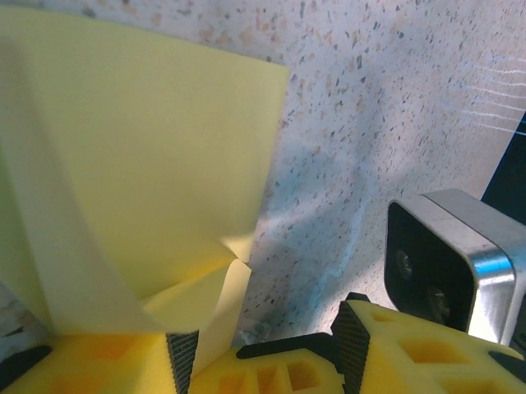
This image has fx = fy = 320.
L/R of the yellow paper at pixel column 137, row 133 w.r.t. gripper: left
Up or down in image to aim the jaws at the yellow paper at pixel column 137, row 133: up
